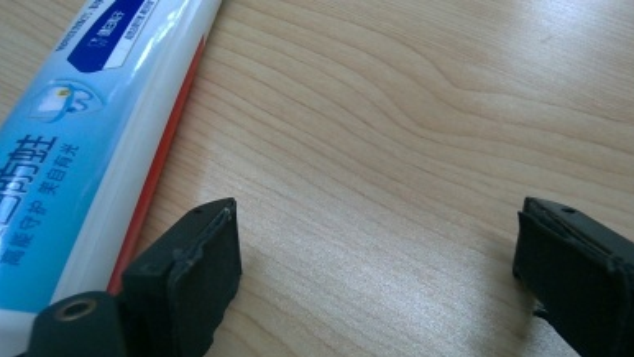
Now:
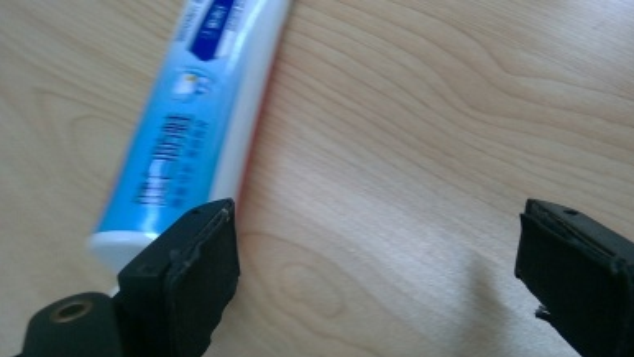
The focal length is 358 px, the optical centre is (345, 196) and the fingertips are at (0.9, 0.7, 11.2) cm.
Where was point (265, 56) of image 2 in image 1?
[176, 70]
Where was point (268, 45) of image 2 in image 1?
[180, 58]
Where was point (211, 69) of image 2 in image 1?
[93, 82]
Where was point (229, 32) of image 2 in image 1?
[125, 40]
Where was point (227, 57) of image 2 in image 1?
[119, 69]
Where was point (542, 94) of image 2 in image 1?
[496, 109]
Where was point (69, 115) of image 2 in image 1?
out of view
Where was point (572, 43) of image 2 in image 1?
[522, 56]
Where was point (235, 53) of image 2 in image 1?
[136, 65]
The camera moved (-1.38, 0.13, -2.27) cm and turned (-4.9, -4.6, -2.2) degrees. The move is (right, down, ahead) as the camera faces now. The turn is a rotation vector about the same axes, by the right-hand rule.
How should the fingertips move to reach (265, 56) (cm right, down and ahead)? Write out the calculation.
In image 1: (176, 70)
Lens distortion: small
Corrected for the turn = (176, 70) rotated by (4.9, 4.6, 2.2) degrees = (210, 33)
Shift in x = 210 - 265 = -55 px
Pixels from centre = 210 - 345 = -135 px
Depth = (focal length · move right - pixels from centre · move ahead) / shift = (358 · (-1.38) - (-135) · (-2.27)) / (-55) = (-494.04 - 306.45) / (-55) = -800.49 / (-55) = 14.6 cm
Right of the camera = (x - centre x) · depth / focal length = (265 - 345) · 14.6 / 358 = -3.3 cm
Down from the camera = (y - centre y) · depth / focal length = (56 - 196) · 14.6 / 358 = -5.7 cm
From the fingertips = (right, down, depth) - fingertips = (-3.3, -5.7, 14.6) - (0.9, 0.7, 11.2) = (-4.2, -6.4, 3.4) cm
Is that point where the fingertips would close? no
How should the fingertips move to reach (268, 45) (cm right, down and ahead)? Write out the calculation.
In image 1: (180, 58)
Lens distortion: small
Corrected for the turn = (180, 58) rotated by (4.9, 4.6, 2.2) degrees = (214, 21)
Shift in x = 214 - 268 = -54 px
Pixels from centre = 214 - 345 = -131 px
Depth = (focal length · move right - pixels from centre · move ahead) / shift = (358 · (-1.38) - (-131) · (-2.27)) / (-54) = (-494.04 - 297.37) / (-54) = -791.41 / (-54) = 14.7 cm
Right of the camera = (x - centre x) · depth / focal length = (268 - 345) · 14.7 / 358 = -3.2 cm
Down from the camera = (y - centre y) · depth / focal length = (45 - 196) · 14.7 / 358 = -6.2 cm
From the fingertips = (right, down, depth) - fingertips = (-3.2, -6.2, 14.7) - (0.9, 0.7, 11.2) = (-4.1, -6.9, 3.5) cm
Is that point where the fingertips would close? no
